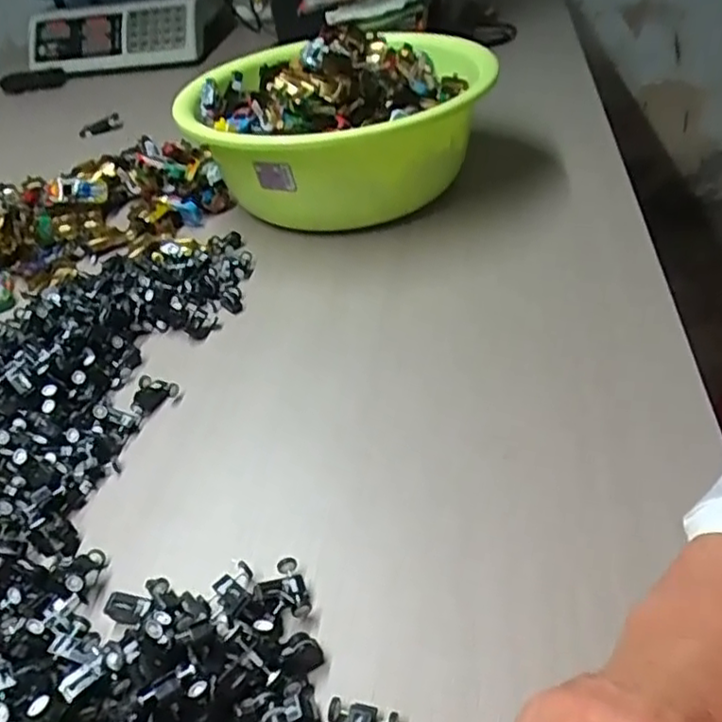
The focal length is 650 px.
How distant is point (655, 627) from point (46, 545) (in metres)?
0.320

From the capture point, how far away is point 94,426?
1.497 ft

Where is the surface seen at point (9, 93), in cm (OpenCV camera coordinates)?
(-66.0, -50.3, 121.6)

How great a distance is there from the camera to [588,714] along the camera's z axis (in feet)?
0.661

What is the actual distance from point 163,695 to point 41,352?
0.283 meters

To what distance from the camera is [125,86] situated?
1256 mm

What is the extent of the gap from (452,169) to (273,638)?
0.482 meters

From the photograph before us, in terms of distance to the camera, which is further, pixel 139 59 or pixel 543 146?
pixel 139 59

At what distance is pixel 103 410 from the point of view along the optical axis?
1.485ft

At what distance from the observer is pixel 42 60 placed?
48.38 inches

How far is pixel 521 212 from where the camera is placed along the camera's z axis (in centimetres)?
69.6

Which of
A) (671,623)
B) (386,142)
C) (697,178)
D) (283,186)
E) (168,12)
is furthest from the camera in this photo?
(697,178)

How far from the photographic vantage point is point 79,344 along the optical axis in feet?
1.606

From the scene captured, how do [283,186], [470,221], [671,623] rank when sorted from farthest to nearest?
[470,221]
[283,186]
[671,623]

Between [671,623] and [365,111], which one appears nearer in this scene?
[671,623]

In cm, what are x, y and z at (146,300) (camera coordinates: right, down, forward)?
(-18.1, -5.2, 54.7)

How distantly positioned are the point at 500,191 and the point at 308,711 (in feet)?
1.844

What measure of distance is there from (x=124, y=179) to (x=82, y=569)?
0.511m

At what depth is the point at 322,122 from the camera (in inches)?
24.15

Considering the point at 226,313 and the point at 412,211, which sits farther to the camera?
the point at 412,211

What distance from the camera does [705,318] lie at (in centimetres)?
169.0

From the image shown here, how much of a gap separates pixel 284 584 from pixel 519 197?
51.0 centimetres

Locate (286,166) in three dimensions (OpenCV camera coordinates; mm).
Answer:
(-66, -173, 575)
